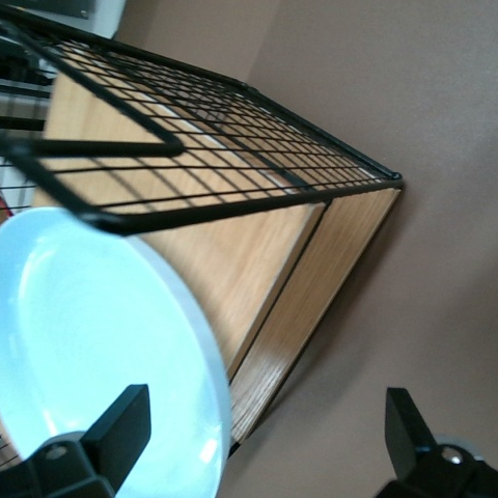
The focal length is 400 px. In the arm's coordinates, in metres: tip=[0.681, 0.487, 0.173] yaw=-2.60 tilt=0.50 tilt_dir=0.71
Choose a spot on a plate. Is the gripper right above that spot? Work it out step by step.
Plate: at (84, 315)
Where the gripper would land: (387, 287)
Error right in the image ~ -0.121 m
Error up in the image ~ 0.014 m, after correcting for the viewing angle (in raw pixels, the point is below the landing spot)
Image right, in the arm's axes = (cos(yaw), sin(yaw)) = (cos(-2.60), sin(-2.60)) = (-0.857, -0.516)
Image up, in the arm's axes = (-sin(yaw), cos(yaw)) = (0.516, -0.857)
Move = error right * image right + error up * image up = -0.121 * (-0.857, -0.516) + 0.014 * (0.516, -0.857) = (0.111, 0.050) m
Target = tip + move = (0.681, 0.487) + (0.111, 0.050) = (0.792, 0.537) m
Length of the move = sqrt(0.111**2 + 0.050**2) = 0.122 m
Lined up (within 0.02 m)? 0.122 >= 0.02, so no
